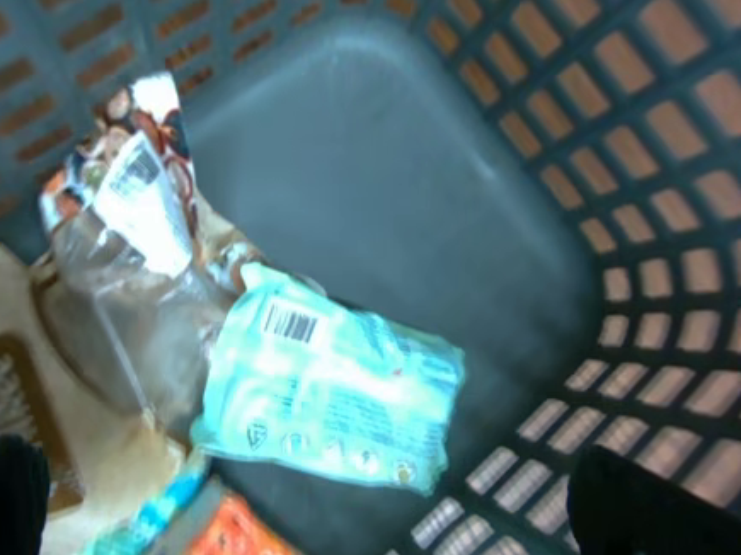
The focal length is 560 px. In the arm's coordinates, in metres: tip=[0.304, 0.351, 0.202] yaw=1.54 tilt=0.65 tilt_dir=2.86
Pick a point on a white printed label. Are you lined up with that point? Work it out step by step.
White printed label: pixel (137, 203)
Where the gripper would land if it went straight down: (238, 411)
Gap right in the picture: about -0.044 m
Gap up in the picture: about 0.083 m
Picture right, in the arm's axes = (cos(yaw), sin(yaw)) = (cos(1.54), sin(1.54)) = (0.031, 1.000)
Picture up, in the arm's axes = (-sin(yaw), cos(yaw)) = (-1.000, 0.031)
Move = gap right * picture right + gap up * picture up = -0.044 * (0.031, 1.000) + 0.083 * (-1.000, 0.031) = (-0.084, -0.041) m
Goal = tip + move = (0.304, 0.351) + (-0.084, -0.041) = (0.220, 0.310) m
Length of the move = sqrt((-0.084)^2 + (-0.041)^2) = 0.093 m
Lined up (within 0.02 m)? 0.093 >= 0.02, so no
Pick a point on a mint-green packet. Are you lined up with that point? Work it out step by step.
Mint-green packet: pixel (333, 383)
Where the gripper would land if it went straight down: (238, 411)
Gap right in the picture: about 0.042 m
Gap up in the picture: about 0.012 m
Picture right, in the arm's axes = (cos(yaw), sin(yaw)) = (cos(1.54), sin(1.54)) = (0.031, 1.000)
Picture up, in the arm's axes = (-sin(yaw), cos(yaw)) = (-1.000, 0.031)
Move = gap right * picture right + gap up * picture up = 0.042 * (0.031, 1.000) + 0.012 * (-1.000, 0.031) = (-0.011, 0.042) m
Goal = tip + move = (0.304, 0.351) + (-0.011, 0.042) = (0.293, 0.393) m
Length of the move = sqrt((-0.011)^2 + 0.042^2) = 0.043 m
Lined up (within 0.02 m)? 0.043 >= 0.02, so no
